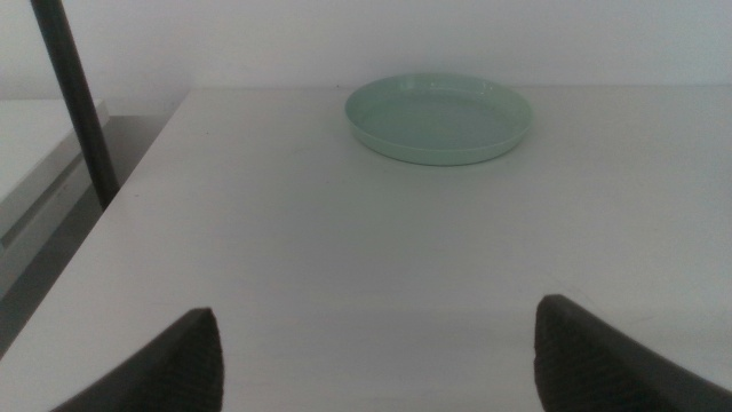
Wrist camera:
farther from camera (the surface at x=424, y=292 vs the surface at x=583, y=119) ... the surface at x=583, y=119
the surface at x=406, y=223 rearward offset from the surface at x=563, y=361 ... 0.29 metres
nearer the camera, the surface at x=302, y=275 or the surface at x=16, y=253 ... the surface at x=302, y=275
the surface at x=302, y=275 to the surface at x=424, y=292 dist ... 0.08 metres
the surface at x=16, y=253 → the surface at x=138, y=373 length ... 0.45 metres
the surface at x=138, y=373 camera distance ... 0.09 metres
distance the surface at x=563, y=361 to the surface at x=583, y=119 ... 0.50 metres
